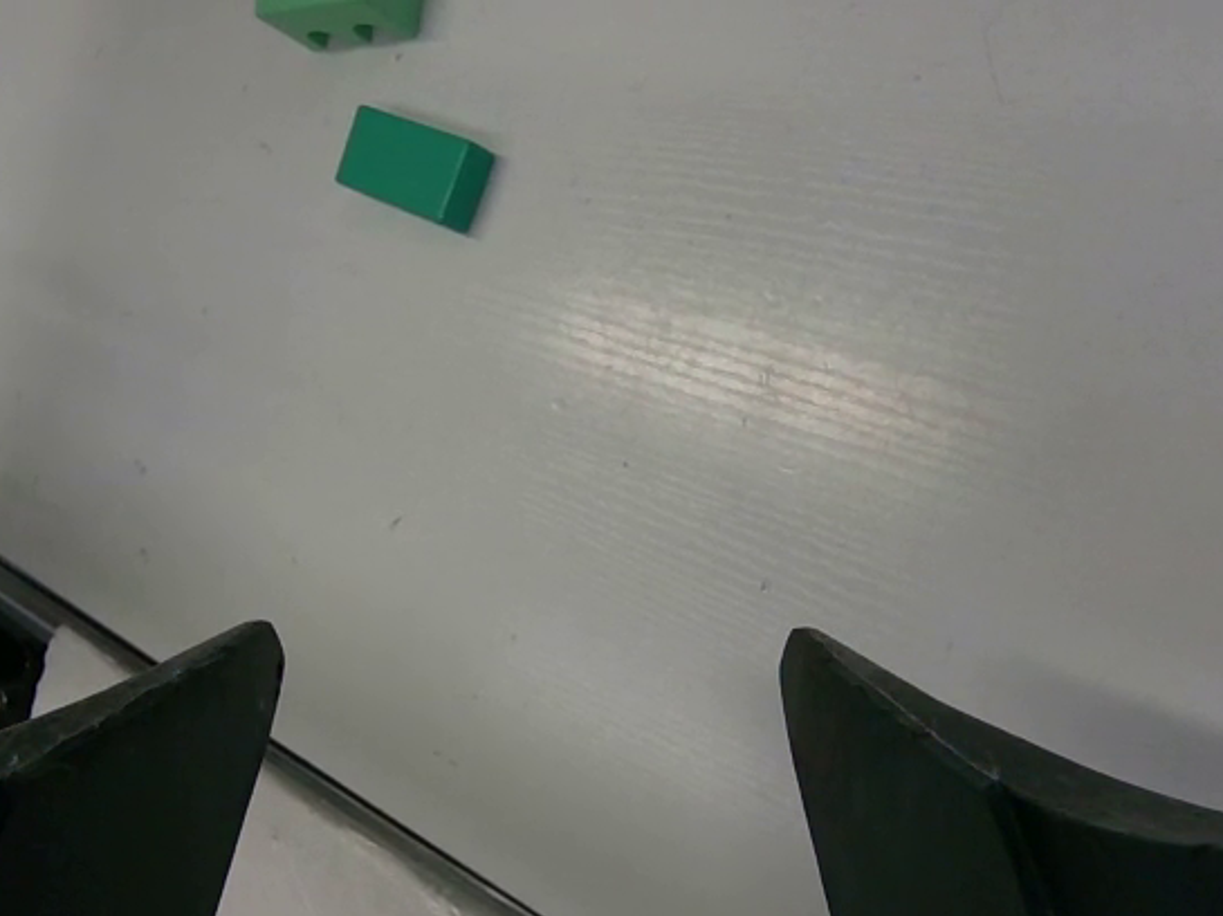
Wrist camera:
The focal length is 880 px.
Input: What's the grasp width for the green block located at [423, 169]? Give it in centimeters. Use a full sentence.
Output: To fit around the green block located at [423, 169], the fingers should spread 2.9 cm.
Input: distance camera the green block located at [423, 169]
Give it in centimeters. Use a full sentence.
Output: In this image, the depth of the green block located at [423, 169] is roughly 31.2 cm.
